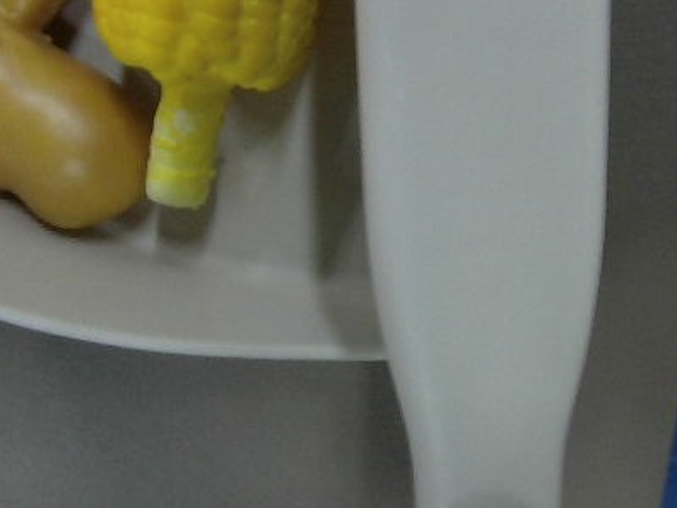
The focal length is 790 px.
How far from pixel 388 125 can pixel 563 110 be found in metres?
0.026

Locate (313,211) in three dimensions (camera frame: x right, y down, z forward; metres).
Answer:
(-0.006, -0.011, 0.203)

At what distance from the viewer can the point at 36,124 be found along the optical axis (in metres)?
0.190

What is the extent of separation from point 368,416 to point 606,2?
131 mm

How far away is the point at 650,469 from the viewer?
0.191m

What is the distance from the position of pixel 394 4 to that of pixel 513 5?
1.7cm

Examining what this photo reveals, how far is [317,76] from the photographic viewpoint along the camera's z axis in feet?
0.640

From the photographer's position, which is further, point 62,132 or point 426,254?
point 62,132

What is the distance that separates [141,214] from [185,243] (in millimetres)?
14

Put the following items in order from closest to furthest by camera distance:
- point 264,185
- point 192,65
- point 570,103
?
point 570,103, point 192,65, point 264,185

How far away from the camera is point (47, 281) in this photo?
19.0cm

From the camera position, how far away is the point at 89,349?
237mm

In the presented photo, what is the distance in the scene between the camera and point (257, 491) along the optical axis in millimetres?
228

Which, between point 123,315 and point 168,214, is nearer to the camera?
point 123,315

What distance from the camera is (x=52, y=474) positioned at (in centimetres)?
24.9

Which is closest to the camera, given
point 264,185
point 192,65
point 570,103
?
point 570,103

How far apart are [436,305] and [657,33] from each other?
0.317ft

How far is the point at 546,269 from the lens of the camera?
0.389ft

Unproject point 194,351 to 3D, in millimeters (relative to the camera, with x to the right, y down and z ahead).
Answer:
(-31, 21, 178)

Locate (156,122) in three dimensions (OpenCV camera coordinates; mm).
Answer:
(-42, -31, 188)

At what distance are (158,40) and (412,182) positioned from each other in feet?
0.262

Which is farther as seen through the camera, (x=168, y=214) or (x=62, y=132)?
(x=168, y=214)

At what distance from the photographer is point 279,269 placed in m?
0.208
